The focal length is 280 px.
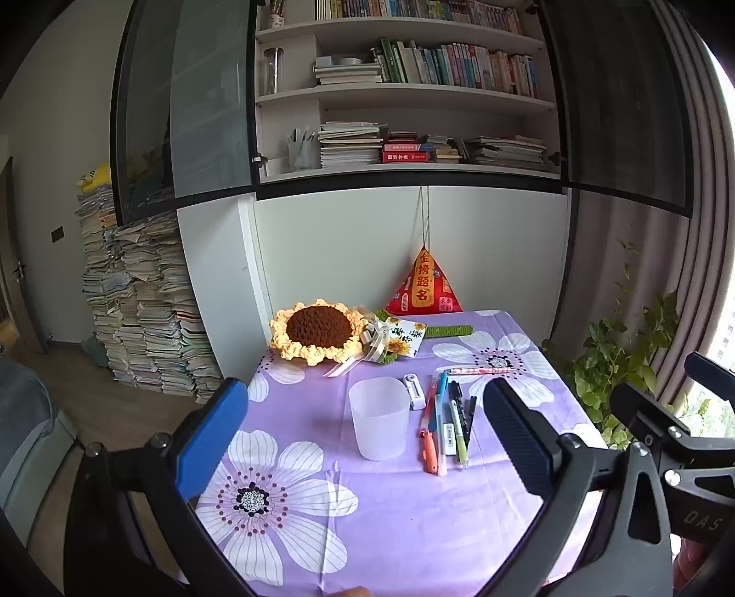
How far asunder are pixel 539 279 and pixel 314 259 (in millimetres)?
788

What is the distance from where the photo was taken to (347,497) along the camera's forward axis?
0.930 ft

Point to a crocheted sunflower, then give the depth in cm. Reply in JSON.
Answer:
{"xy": [317, 335], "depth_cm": 52.7}

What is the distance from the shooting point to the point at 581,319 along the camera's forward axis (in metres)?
0.83

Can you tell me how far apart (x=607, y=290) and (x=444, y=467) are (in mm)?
822

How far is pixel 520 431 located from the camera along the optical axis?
0.07 metres

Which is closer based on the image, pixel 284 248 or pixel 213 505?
pixel 213 505

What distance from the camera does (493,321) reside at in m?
0.64

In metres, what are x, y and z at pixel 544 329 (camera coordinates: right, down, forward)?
(0.706, 0.121, 0.979)

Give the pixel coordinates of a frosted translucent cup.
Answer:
(379,417)

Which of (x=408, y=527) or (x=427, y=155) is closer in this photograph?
(x=408, y=527)

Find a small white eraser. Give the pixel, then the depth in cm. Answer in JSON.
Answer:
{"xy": [449, 433], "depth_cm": 35.7}

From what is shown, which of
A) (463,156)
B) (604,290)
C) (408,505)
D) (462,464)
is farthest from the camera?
(463,156)

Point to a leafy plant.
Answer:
(620, 358)

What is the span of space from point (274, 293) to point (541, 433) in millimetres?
905

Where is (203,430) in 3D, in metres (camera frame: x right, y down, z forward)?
(-0.054, 0.043, 0.073)

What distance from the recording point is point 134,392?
108.7 centimetres

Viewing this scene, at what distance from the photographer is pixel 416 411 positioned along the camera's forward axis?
41.6 centimetres

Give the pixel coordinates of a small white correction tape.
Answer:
(415,391)

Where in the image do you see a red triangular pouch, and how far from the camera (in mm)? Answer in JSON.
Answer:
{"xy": [424, 287], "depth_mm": 747}

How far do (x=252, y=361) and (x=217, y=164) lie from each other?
674 millimetres

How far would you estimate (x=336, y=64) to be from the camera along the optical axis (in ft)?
2.44

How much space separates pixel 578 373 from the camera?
0.55 metres
